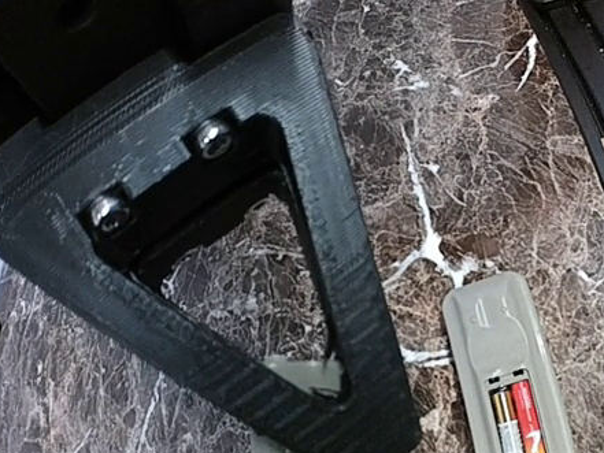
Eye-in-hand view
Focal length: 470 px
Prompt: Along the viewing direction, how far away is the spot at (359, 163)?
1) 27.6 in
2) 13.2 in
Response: 2)

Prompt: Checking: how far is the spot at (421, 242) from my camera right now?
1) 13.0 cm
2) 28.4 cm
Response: 2)

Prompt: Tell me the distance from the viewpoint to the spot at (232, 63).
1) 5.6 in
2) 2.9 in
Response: 2)

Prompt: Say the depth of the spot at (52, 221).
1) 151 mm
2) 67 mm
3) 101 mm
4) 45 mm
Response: 2)

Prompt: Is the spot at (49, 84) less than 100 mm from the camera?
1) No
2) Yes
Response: 2)

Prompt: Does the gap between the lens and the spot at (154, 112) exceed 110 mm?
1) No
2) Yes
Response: 1)

